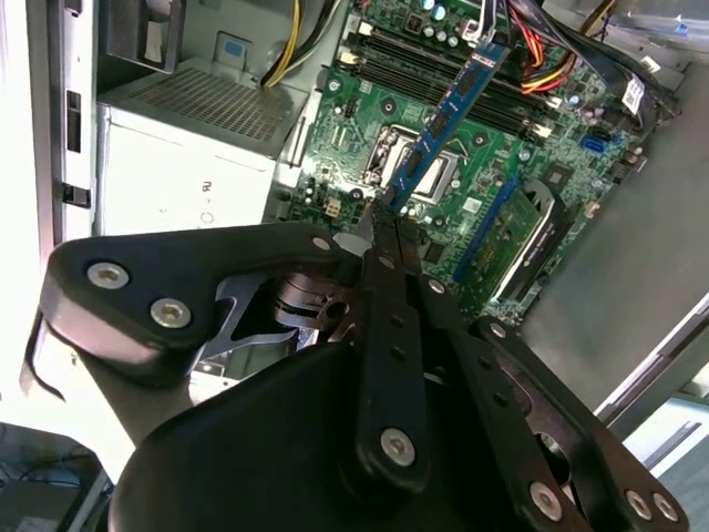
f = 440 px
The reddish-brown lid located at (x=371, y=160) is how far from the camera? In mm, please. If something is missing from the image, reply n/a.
n/a
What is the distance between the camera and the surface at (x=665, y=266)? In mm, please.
290
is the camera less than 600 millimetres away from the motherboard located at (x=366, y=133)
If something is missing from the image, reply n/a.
yes
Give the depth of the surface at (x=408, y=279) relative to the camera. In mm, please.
128
